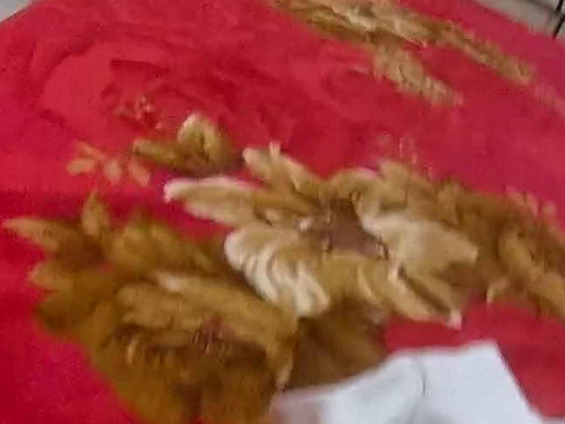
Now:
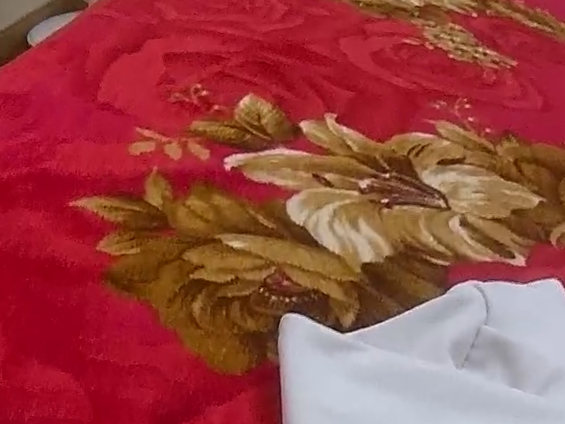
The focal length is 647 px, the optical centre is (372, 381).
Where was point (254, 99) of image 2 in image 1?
[199, 121]
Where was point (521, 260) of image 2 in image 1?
[456, 320]
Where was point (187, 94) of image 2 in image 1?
[131, 108]
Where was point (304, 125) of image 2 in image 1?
[248, 153]
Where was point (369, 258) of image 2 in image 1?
[306, 310]
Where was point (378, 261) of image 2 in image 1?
[315, 315]
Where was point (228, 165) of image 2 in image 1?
[168, 194]
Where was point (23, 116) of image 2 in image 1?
out of view
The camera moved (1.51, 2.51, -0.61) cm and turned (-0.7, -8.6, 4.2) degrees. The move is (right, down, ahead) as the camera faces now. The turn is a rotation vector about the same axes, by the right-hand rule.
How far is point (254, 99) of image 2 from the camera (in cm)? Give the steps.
Match in image 1: (199, 121)
Lens distortion: too large to triangulate
Depth by eye ≈ 44.9 cm
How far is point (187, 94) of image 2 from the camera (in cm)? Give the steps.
Match in image 1: (131, 108)
Lens distortion: too large to triangulate
Depth by eye ≈ 43.4 cm
